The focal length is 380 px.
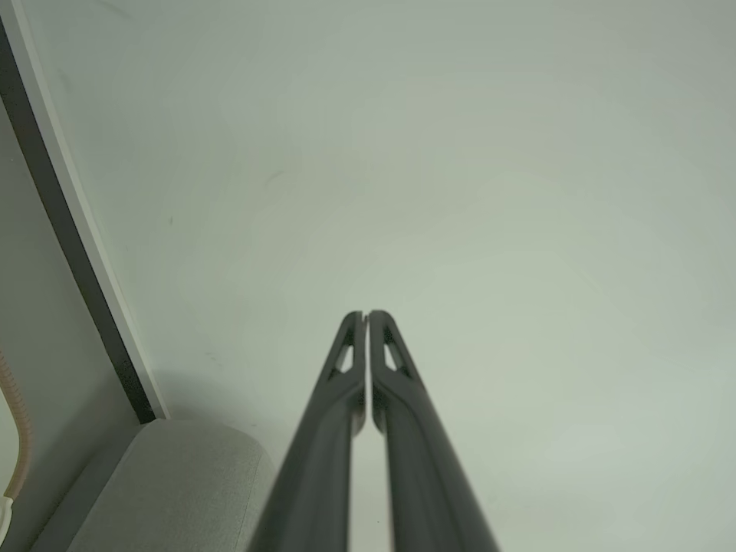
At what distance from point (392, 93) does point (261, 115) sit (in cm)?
17.9

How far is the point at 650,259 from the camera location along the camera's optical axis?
24.56 inches

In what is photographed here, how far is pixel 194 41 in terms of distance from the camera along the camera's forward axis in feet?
1.54

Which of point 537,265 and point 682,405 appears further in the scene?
point 682,405

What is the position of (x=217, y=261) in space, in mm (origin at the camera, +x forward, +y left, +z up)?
(622, 253, 25)

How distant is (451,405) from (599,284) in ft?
1.22

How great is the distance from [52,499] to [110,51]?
2.252 ft

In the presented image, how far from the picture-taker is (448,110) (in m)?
0.52

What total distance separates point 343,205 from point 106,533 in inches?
22.91

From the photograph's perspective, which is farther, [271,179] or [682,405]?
[682,405]

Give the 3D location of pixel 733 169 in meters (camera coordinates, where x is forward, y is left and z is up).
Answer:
(0.552, -0.544, 0.159)

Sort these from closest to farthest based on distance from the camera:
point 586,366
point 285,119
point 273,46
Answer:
point 273,46, point 285,119, point 586,366

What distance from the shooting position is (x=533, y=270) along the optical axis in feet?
2.09

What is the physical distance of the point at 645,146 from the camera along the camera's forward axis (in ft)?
1.77

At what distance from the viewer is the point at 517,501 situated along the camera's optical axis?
0.97 m

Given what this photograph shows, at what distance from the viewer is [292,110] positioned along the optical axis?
51.2cm

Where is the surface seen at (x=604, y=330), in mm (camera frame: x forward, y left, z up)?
(695, -441, -102)

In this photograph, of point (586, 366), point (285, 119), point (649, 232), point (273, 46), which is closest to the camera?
point (273, 46)

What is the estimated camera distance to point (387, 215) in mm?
587

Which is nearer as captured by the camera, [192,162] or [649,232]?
[192,162]

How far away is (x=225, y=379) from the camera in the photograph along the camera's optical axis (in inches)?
29.71

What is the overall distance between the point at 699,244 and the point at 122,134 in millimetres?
910

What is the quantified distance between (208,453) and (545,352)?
64.3 cm
